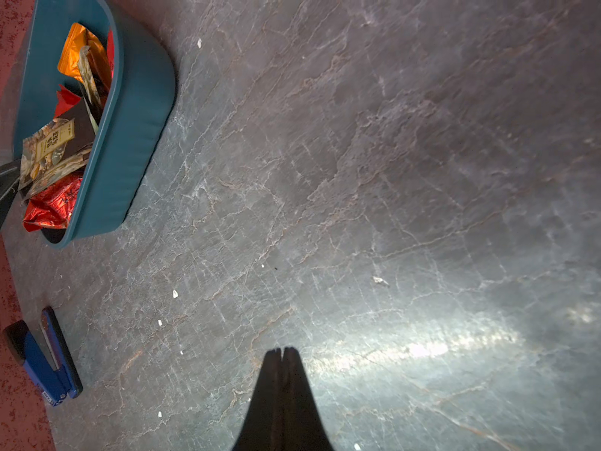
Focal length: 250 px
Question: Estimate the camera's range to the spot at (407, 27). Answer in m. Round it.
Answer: Estimated at 0.16 m.

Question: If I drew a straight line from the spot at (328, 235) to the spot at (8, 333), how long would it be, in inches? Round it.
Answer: Approximately 22 in.

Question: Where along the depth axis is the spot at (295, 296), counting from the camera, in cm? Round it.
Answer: It's roughly 21 cm from the lens.

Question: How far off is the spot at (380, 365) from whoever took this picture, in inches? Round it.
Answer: Depth: 7 in.

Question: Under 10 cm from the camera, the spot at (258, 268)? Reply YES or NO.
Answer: NO

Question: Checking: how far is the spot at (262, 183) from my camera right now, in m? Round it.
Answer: Maybe 0.21 m.

